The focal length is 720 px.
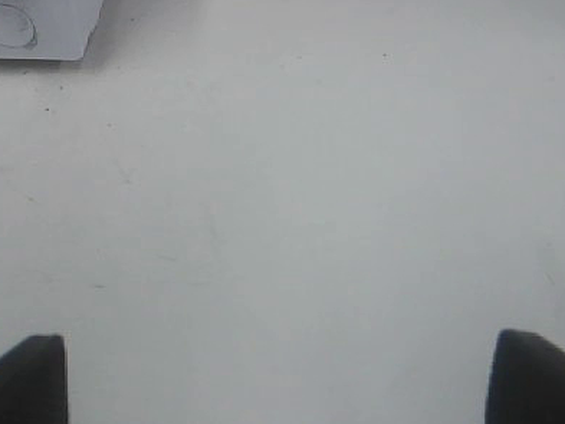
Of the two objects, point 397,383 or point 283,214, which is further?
point 283,214

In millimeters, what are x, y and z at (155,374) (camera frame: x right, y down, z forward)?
(-64, 83, 367)

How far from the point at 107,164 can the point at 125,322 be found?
120 millimetres

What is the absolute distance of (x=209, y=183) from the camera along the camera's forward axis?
17.80 inches

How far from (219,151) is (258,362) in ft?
0.51

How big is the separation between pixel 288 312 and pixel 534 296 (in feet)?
0.45

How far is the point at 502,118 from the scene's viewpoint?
497 mm

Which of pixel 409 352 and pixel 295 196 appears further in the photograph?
pixel 295 196

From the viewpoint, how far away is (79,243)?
41.9 centimetres

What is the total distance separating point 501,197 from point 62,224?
0.882 ft

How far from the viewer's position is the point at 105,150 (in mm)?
469

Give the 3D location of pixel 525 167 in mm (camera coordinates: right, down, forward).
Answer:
(157, -29, 467)

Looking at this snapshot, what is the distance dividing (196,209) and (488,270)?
0.577 feet

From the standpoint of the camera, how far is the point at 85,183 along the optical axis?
45.0 centimetres

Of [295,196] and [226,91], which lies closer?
[295,196]

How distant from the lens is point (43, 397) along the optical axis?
106 millimetres

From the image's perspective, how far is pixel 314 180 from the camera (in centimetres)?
45.6

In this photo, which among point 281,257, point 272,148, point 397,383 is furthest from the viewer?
point 272,148

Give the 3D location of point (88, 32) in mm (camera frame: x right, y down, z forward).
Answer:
(-139, -129, 512)

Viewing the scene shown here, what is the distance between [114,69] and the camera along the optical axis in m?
0.52

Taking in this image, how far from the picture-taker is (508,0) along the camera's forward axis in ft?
1.93

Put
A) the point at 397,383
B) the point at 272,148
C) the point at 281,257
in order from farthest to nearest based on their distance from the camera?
the point at 272,148 > the point at 281,257 > the point at 397,383

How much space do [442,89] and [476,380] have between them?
22.7 centimetres
